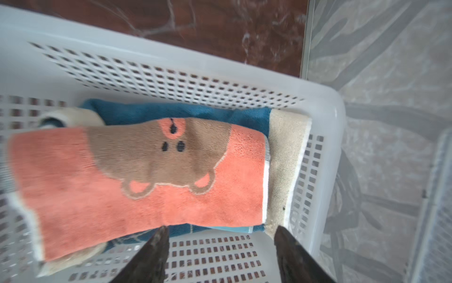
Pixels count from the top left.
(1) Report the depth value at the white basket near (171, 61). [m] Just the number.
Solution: 0.129
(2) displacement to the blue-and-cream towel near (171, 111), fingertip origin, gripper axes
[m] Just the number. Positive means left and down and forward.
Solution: [+0.060, -0.028, +0.138]
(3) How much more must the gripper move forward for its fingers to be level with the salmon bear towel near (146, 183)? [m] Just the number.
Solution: 0.084
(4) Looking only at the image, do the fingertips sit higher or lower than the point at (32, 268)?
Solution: higher
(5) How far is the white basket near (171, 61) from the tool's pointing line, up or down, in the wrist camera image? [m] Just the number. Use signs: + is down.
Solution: -0.084
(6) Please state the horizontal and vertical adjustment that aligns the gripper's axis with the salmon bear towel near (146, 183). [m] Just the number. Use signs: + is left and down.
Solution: [+0.083, +0.035]
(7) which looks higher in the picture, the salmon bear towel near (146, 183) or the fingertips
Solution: the salmon bear towel near (146, 183)
